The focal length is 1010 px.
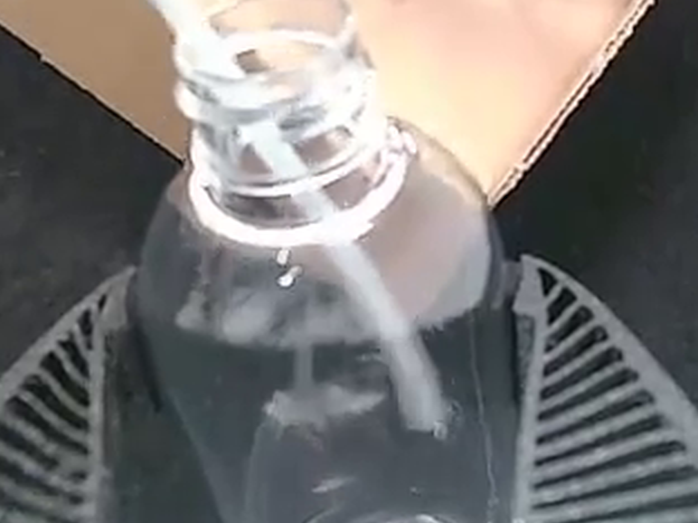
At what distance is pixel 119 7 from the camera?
0.622ft

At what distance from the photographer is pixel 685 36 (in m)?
0.27

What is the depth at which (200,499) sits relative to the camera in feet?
0.63

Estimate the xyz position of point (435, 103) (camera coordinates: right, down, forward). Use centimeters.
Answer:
(2.1, -3.8, 24.1)

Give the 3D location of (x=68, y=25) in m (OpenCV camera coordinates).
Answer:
(-0.059, -0.049, 0.207)

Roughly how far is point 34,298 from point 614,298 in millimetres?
123

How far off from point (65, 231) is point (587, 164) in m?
0.12

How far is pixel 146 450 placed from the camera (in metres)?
0.19

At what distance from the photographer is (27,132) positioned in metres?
0.22

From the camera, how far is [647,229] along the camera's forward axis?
23.5 cm

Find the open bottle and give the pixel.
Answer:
(312, 284)

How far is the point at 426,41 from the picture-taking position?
24.8 centimetres

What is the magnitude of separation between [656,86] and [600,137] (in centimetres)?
2.5

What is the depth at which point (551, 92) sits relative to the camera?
0.811 ft
